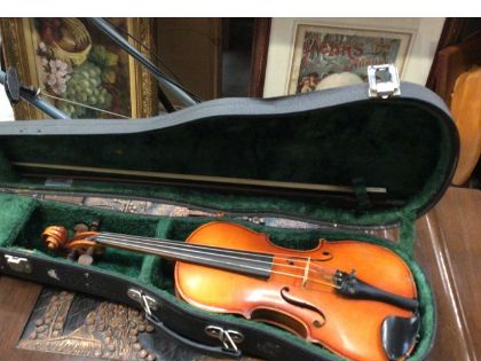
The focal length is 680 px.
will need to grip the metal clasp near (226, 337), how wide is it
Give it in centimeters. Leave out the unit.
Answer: 2.6
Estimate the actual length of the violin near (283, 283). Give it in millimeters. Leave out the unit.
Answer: 556
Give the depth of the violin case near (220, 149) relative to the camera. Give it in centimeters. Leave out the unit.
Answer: 102.6
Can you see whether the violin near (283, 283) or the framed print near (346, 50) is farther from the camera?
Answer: framed print
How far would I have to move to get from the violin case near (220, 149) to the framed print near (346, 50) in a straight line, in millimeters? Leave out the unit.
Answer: 435
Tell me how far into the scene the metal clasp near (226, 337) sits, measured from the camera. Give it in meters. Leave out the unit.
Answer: 0.970
